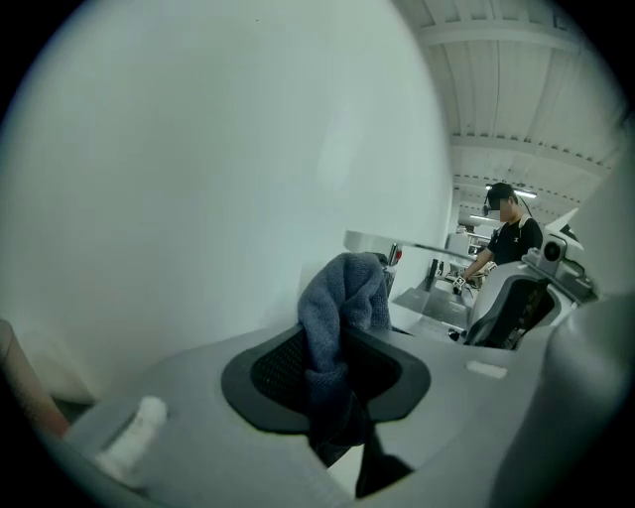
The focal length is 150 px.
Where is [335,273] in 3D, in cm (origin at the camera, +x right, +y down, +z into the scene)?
(1.1, 1.5, 10.0)

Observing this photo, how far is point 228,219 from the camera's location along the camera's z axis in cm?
9.8

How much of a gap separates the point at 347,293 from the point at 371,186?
0.617ft

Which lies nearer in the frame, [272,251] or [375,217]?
[272,251]

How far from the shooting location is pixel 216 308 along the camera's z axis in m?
0.10

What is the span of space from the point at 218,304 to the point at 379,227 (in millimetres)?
265

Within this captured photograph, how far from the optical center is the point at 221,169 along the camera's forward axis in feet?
0.28

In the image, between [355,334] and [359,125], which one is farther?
[359,125]

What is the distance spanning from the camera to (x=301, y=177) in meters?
0.13

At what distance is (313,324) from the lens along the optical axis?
9.1cm

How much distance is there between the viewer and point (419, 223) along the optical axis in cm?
49.0

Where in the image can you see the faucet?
[375, 240]

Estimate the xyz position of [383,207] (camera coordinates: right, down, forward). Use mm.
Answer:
(119, -81, 259)

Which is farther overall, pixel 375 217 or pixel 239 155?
pixel 375 217

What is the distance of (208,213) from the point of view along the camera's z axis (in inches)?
3.42

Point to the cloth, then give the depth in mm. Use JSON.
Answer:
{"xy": [343, 299], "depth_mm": 98}

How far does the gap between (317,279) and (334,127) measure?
17.0cm

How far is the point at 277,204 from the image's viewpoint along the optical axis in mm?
123

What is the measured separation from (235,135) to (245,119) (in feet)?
0.05
